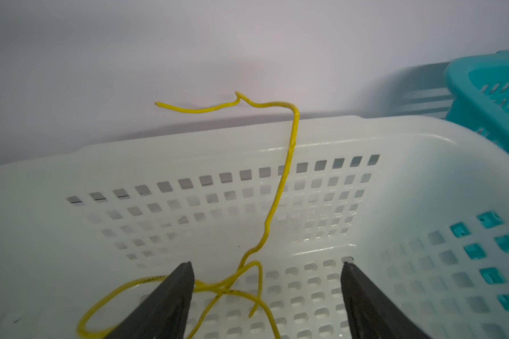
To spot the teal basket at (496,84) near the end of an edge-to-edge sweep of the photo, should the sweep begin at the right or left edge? left
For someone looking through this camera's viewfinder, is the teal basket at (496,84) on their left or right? right
